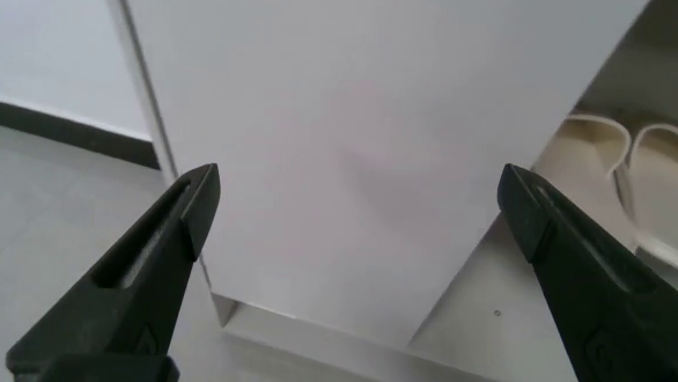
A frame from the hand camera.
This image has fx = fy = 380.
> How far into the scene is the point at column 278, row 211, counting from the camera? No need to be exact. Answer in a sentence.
In camera coordinates, the point at column 278, row 211 has a depth of 370 millimetres.
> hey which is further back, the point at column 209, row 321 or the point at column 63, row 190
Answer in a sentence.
Comparing how far the point at column 209, row 321 and the point at column 63, row 190 are from the camera, the farther is the point at column 63, row 190.
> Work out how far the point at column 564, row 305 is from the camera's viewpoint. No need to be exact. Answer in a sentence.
The point at column 564, row 305 is at a depth of 94 millimetres.
